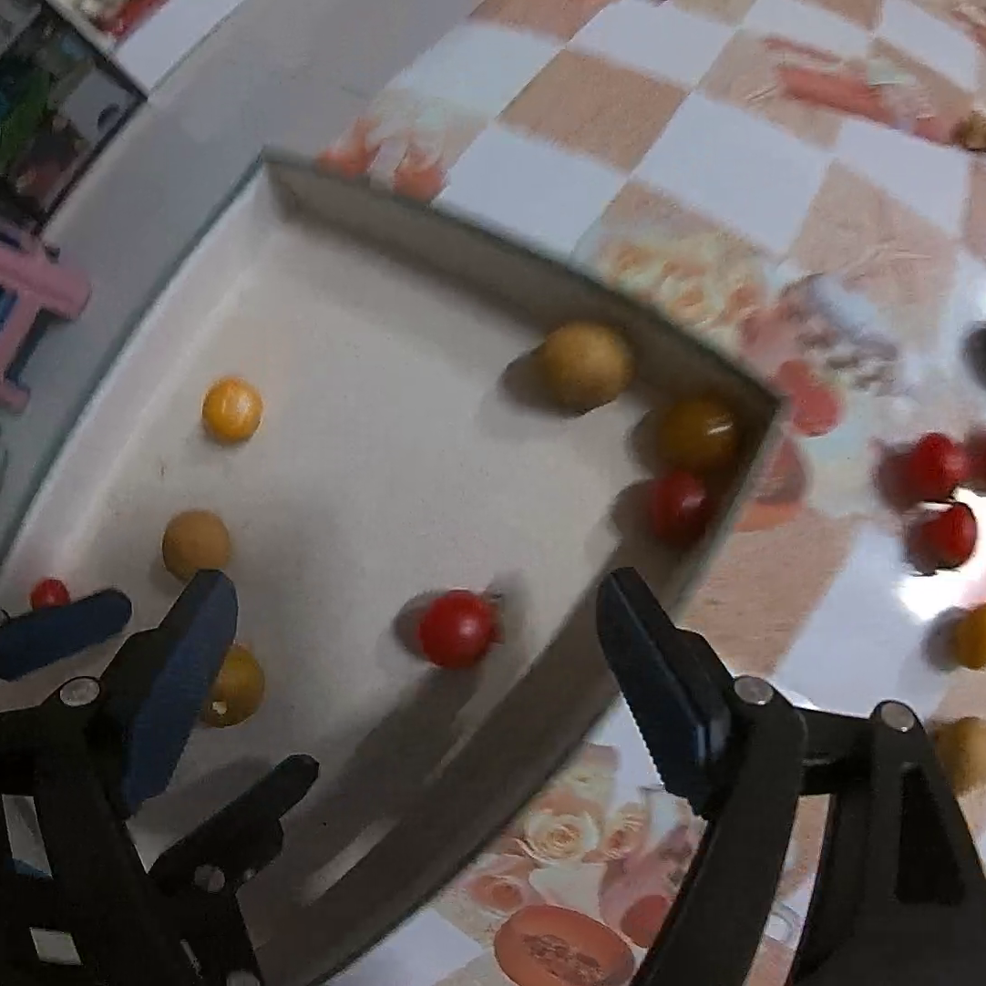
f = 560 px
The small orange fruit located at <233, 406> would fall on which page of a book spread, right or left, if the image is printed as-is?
left
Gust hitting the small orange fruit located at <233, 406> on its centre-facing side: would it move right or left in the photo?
left
